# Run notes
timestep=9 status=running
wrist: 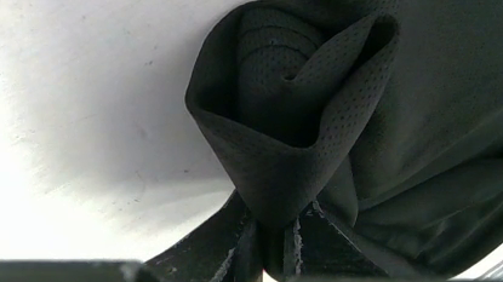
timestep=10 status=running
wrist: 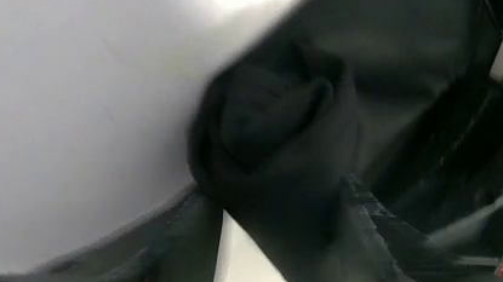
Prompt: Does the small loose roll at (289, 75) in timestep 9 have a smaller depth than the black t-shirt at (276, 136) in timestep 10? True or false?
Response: true

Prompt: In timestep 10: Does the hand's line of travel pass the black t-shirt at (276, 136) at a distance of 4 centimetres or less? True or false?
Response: true

